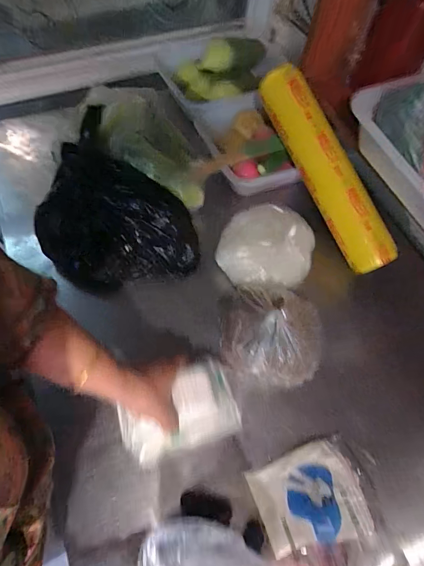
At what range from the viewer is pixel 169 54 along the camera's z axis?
97.6 cm

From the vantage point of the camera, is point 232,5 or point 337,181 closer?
point 337,181

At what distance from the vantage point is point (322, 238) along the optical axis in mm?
795

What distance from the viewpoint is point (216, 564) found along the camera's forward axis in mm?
403

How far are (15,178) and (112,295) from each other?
39.8cm

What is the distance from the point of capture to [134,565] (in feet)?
1.585

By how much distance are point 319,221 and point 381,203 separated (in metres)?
0.128

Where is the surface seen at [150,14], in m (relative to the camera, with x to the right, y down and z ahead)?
(-0.159, -0.701, 0.930)

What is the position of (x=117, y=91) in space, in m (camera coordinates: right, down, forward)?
(-0.222, -0.450, 0.838)

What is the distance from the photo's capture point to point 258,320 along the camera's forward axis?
54.5cm

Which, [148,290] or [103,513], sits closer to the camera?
[103,513]

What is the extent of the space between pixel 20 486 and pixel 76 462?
0.293 meters

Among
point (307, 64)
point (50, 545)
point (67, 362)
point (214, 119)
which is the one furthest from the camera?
point (214, 119)

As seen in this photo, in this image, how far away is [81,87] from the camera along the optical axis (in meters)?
0.939

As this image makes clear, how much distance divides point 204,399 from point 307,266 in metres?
0.332

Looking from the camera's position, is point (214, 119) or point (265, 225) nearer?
point (265, 225)

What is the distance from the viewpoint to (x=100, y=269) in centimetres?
65.8

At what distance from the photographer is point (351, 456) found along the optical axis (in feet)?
1.789

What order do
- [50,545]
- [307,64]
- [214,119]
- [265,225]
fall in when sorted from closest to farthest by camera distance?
1. [50,545]
2. [265,225]
3. [307,64]
4. [214,119]

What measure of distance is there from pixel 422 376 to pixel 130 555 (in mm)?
575

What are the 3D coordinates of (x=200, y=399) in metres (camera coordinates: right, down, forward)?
(-0.016, 0.170, 0.519)

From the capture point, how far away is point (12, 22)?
2.710 ft

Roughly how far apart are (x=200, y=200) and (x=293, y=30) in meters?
0.664
